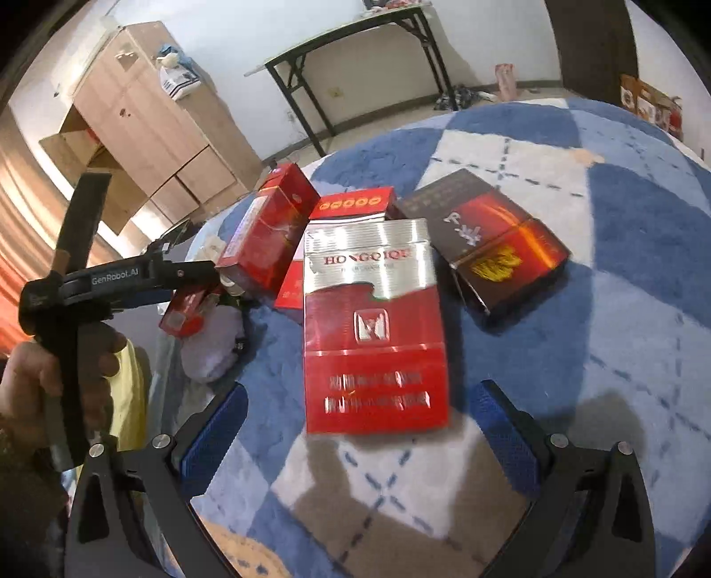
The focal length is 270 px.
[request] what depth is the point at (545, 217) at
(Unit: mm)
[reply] 122 millimeters or so.
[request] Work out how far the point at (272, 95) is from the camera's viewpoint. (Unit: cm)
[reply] Estimated at 139.9 centimeters.
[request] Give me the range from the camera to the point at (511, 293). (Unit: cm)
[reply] The point at (511, 293) sits about 9.5 centimeters away.
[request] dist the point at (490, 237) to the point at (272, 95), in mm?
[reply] Close to 1992 millimeters.
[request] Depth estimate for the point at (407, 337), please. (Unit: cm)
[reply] Depth: 10.3 centimeters.
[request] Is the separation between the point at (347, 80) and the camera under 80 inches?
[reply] yes
